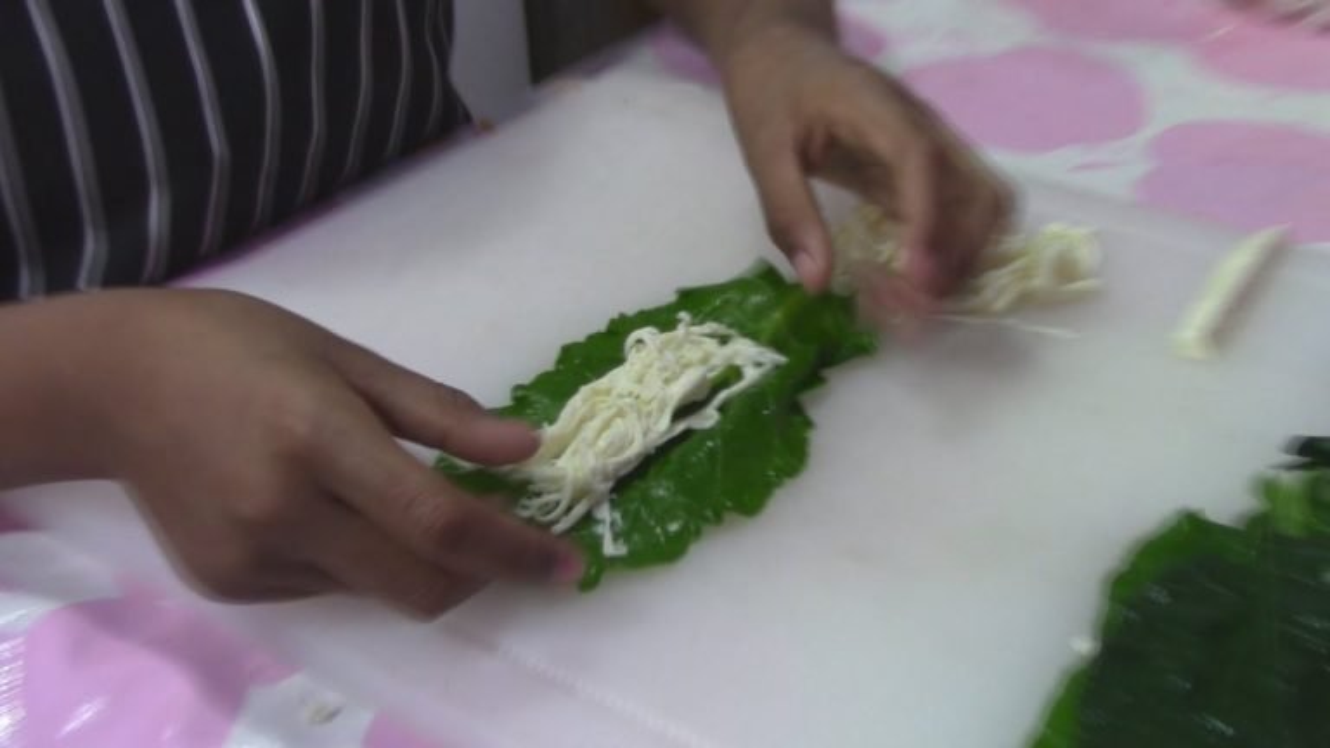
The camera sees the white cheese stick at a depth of 726 millimetres.
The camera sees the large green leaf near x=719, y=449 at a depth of 659 millimetres.
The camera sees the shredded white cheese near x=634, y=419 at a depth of 660 millimetres.
